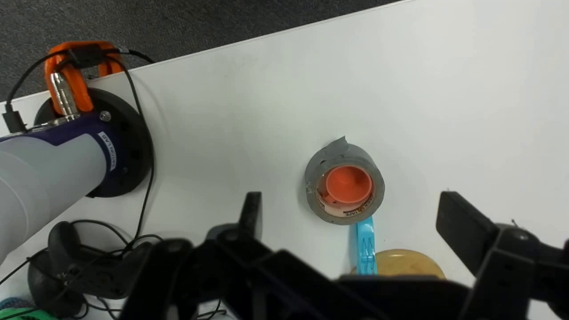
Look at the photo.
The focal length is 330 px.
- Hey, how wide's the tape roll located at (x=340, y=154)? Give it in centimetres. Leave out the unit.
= 10.1
